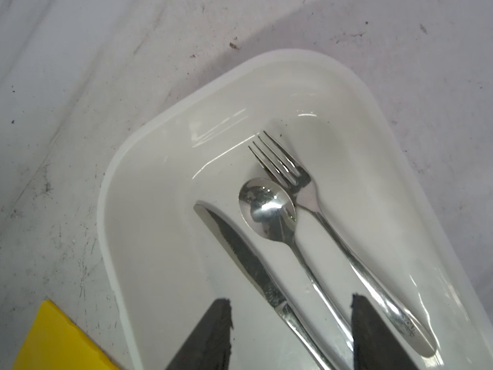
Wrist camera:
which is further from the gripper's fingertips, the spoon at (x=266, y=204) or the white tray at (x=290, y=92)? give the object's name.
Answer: the white tray
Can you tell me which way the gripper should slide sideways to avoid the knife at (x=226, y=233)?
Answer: right
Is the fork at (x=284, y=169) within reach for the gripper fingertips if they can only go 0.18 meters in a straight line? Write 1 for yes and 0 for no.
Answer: 1
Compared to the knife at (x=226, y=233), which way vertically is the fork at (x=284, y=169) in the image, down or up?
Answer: up
